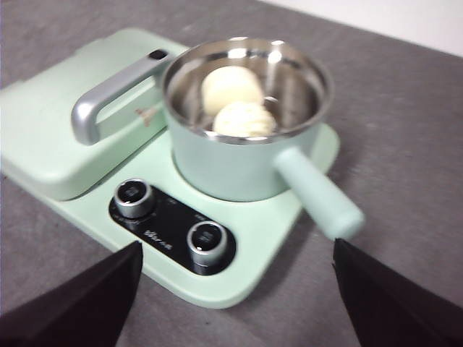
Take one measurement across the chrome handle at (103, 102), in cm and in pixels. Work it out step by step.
Real size ≈ 12.5 cm
Endpoints: (74, 134), (153, 50)
Size in pixels = sqrt((153 - 74)^2 + (134 - 50)^2) = 115 px
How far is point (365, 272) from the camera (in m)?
0.09
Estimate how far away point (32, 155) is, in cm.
31.1
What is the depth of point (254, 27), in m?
0.68
